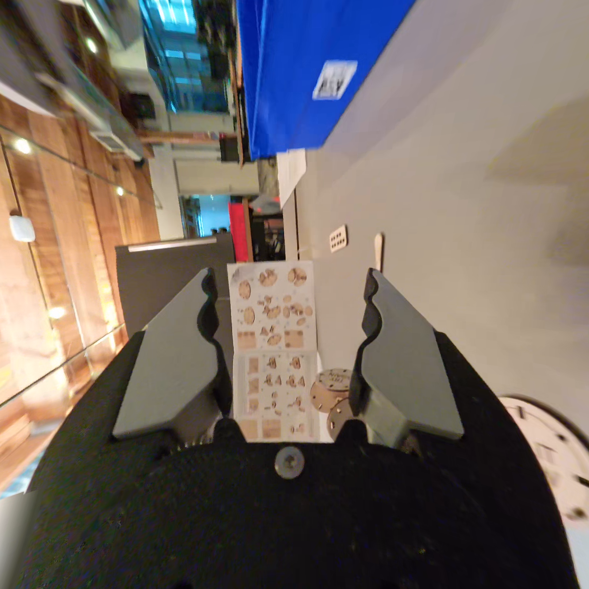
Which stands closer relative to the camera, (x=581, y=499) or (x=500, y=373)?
(x=581, y=499)

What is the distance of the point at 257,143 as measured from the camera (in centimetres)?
31.3

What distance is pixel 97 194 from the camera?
4650 millimetres

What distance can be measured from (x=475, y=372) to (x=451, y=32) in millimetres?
192

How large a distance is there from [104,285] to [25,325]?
2093mm

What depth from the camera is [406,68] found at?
181 millimetres

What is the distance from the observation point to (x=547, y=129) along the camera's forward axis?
105 millimetres

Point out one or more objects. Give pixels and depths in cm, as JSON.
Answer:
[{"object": "wooden stick", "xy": [378, 252], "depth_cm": 23.2}]

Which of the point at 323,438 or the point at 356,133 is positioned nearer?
the point at 356,133

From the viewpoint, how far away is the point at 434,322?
177 mm

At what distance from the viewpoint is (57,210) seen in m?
3.538

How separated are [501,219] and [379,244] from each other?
107 millimetres

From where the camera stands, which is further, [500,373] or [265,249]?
[265,249]

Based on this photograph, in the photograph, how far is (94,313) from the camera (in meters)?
3.964

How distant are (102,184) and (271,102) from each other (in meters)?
6.039

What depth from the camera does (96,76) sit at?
4.386m

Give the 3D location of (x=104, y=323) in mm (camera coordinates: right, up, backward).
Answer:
(-3172, -483, -4118)

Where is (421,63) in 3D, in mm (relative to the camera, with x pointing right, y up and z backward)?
(86, 155, -166)
